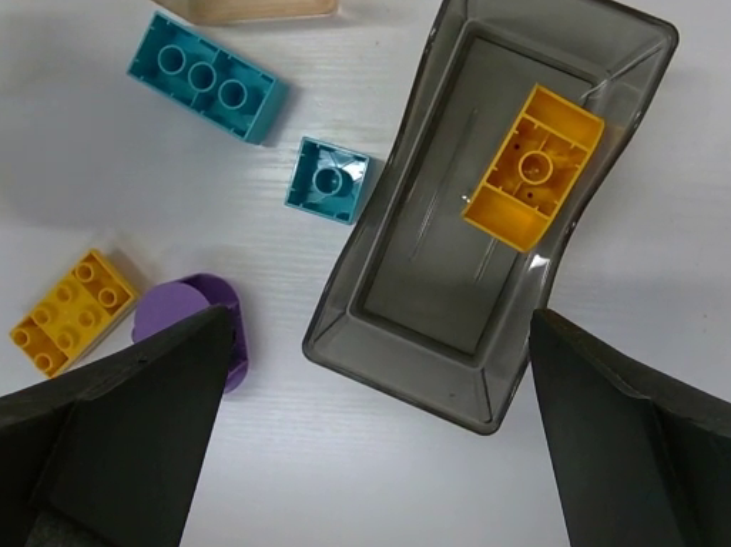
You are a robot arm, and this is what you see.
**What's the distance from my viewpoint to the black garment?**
no black garment in this image

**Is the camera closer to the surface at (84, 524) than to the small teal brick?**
yes

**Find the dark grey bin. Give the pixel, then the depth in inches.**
(495, 418), 8.1 inches

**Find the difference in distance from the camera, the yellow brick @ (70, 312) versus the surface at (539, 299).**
2.6 inches

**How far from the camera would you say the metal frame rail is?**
not in the image

